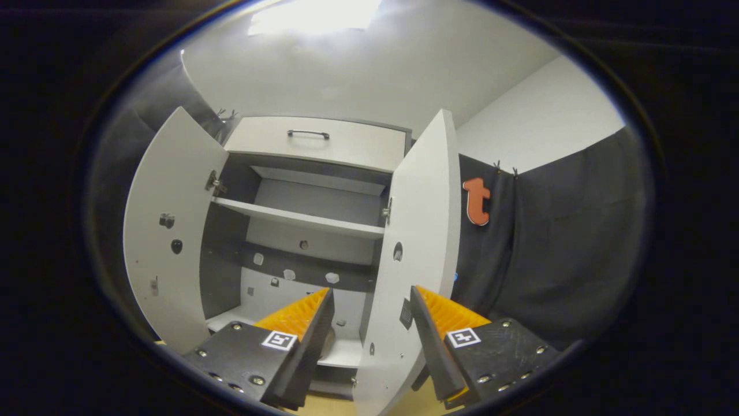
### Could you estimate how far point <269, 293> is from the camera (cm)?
56.8 centimeters

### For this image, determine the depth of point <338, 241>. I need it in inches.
26.1 inches

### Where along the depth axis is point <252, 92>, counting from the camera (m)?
1.208 meters

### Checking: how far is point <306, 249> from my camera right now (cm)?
63.9 centimeters

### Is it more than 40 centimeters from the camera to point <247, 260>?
Yep

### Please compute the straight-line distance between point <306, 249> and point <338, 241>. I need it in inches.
4.7 inches

